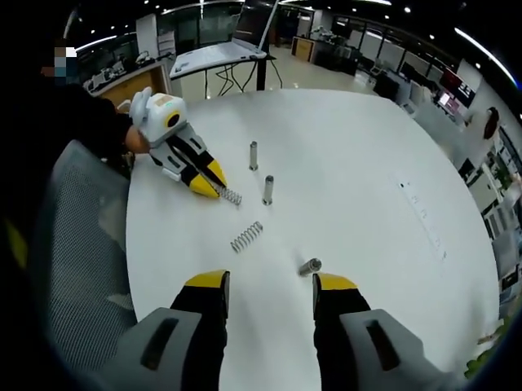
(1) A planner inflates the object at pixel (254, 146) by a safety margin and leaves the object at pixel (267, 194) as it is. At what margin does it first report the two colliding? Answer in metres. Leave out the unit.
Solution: 0.065
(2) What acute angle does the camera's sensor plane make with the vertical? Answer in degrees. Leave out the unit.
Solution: 57
